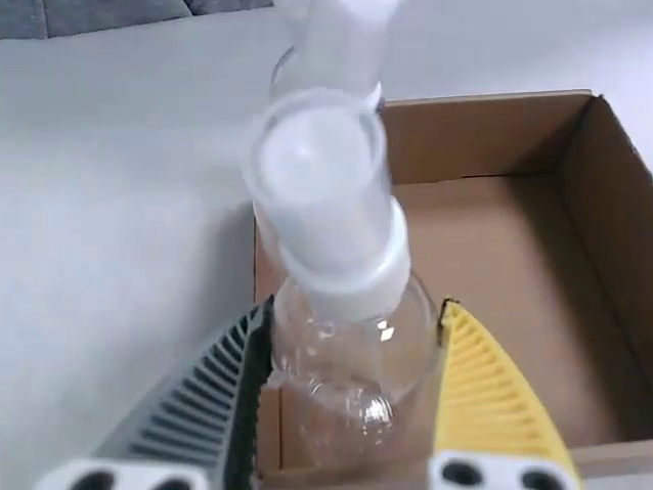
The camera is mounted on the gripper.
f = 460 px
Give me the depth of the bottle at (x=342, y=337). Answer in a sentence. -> From the lens, the bottle at (x=342, y=337) is about 104 mm away.
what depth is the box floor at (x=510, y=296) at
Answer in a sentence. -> From where the picture was taken, the box floor at (x=510, y=296) is about 230 mm away.
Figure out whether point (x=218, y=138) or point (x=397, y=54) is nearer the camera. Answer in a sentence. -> Between point (x=397, y=54) and point (x=218, y=138), the lens is nearest to point (x=218, y=138).
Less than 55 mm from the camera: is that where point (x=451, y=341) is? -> No.
